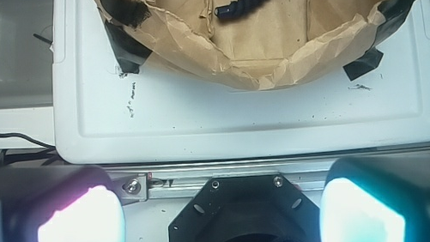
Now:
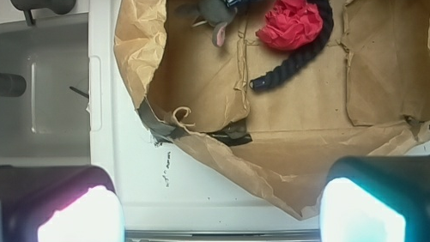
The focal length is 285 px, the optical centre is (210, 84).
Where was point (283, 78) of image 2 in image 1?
[247, 7]
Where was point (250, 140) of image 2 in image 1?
hidden
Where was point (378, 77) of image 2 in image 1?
[336, 10]
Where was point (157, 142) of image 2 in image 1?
[122, 73]
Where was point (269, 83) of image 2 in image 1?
[233, 11]
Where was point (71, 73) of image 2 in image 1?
[36, 21]
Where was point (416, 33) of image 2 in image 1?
out of view
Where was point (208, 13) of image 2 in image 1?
out of view
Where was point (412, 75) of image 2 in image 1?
[368, 6]
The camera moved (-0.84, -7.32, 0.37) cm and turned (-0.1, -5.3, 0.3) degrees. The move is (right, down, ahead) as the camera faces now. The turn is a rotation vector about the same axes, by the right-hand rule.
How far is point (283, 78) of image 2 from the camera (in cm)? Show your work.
Same point in image 1: (247, 7)
Lens distortion: small
Corrected for the turn = (247, 7) rotated by (0.1, 5.3, -0.3) degrees = (274, 5)
Shift in y = 5 − 78 = -73 px
Pixels from centre = 5 − 84 = -79 px
Depth = (focal length × move down − pixels from centre × move ahead) / shift = (285 × (-7.32) − (-79) × 0.37) / (-73) = (-2086.2 − (-29.23)) / (-73) = -2056.97 / (-73) = 28.2 cm
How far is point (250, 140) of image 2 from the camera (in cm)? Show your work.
Same point in image 1: hidden, so can't triangulate
Estimated depth ≈ 28.3 cm
